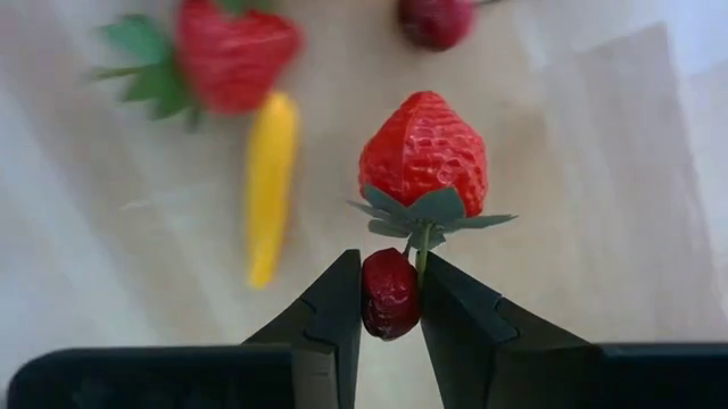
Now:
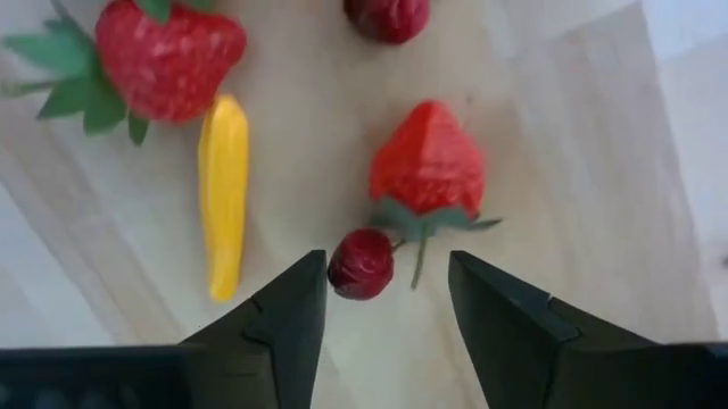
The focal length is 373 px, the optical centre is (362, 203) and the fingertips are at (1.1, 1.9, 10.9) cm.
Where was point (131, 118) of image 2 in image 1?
[195, 107]
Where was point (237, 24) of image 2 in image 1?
[292, 25]
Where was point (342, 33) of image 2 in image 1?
[390, 39]
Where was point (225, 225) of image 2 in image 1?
[268, 217]
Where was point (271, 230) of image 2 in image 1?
[309, 223]
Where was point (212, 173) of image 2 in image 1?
[261, 164]
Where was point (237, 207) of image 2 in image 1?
[280, 199]
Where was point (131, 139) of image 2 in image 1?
[188, 126]
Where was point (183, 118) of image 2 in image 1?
[241, 110]
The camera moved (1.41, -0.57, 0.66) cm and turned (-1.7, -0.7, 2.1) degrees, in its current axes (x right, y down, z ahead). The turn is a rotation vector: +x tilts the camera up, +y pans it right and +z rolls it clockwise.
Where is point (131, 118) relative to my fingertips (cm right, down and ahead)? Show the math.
Same point in image 1: (195, 107)
Lens distortion: small
With the camera's turn undone = (195, 107) rotated by (1.7, 0.7, -2.1) degrees = (196, 102)
Shift in x = 196 - 131 = 65 px
Pixels from centre = 196 - 362 = -166 px
Depth = (focal length * move right - pixels from centre * move ahead) / shift = (373 * 1.41 - (-166) * 0.66) / 65 = (525.93 - (-109.56)) / 65 = 635.49 / 65 = 9.8 cm
Right of the camera = (x - centre x) * depth / focal length = (131 - 362) * 9.8 / 373 = -6.1 cm
Down from the camera = (y - centre y) * depth / focal length = (118 - 203) * 9.8 / 373 = -2.2 cm
From the fingertips = (right, down, depth) - fingertips = (-6.1, -2.2, 9.8) - (1.1, 1.9, 10.9) = (-7.2, -4.1, -1.1) cm
Between the fingers? no
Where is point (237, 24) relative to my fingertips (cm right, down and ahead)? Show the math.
Same point in image 1: (292, 25)
Lens distortion: small
With the camera's turn undone = (292, 25) rotated by (1.7, 0.7, -2.1) degrees = (289, 14)
Shift in x = 289 - 237 = 52 px
Pixels from centre = 289 - 362 = -73 px
Depth = (focal length * move right - pixels from centre * move ahead) / shift = (373 * 1.41 - (-73) * 0.66) / 52 = (525.93 - (-48.18)) / 52 = 574.11 / 52 = 11.0 cm
Right of the camera = (x - centre x) * depth / focal length = (237 - 362) * 11.0 / 373 = -3.7 cm
Down from the camera = (y - centre y) * depth / focal length = (24 - 203) * 11.0 / 373 = -5.3 cm
From the fingertips = (right, down, depth) - fingertips = (-3.7, -5.3, 11.0) - (1.1, 1.9, 10.9) = (-4.8, -7.2, 0.1) cm
Between the fingers? no
